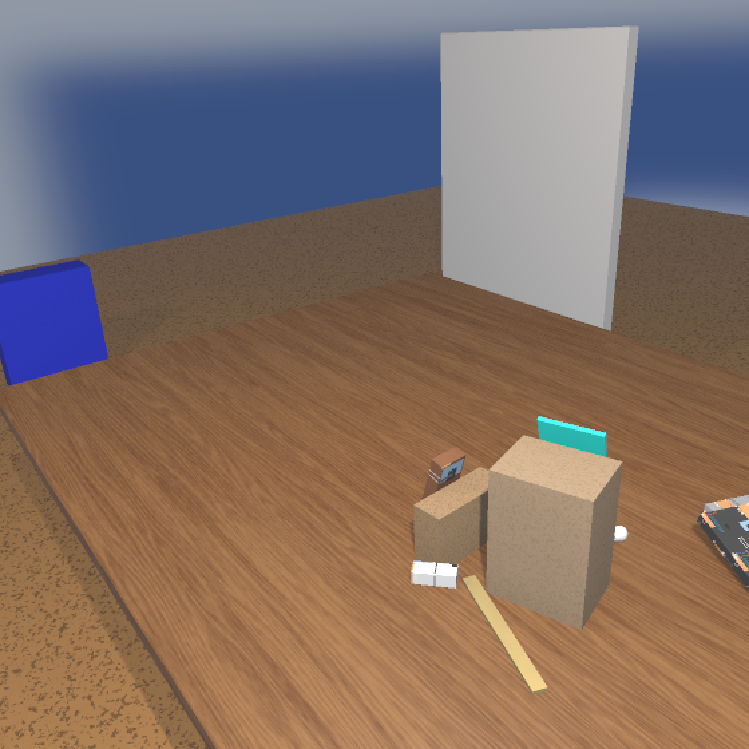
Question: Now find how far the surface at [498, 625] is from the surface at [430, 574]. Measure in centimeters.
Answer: approx. 9.9cm

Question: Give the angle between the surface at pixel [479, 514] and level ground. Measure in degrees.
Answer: approx. 90°

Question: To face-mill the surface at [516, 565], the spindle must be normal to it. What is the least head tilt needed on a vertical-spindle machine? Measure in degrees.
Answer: approx. 90°

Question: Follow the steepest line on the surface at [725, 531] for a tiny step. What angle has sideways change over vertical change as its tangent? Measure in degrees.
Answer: approx. 75°

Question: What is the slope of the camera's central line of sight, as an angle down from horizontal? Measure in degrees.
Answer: approx. 25°

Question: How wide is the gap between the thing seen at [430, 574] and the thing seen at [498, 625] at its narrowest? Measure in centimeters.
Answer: approx. 0.5cm

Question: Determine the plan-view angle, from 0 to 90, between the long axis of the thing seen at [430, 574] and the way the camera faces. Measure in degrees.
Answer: approx. 77°

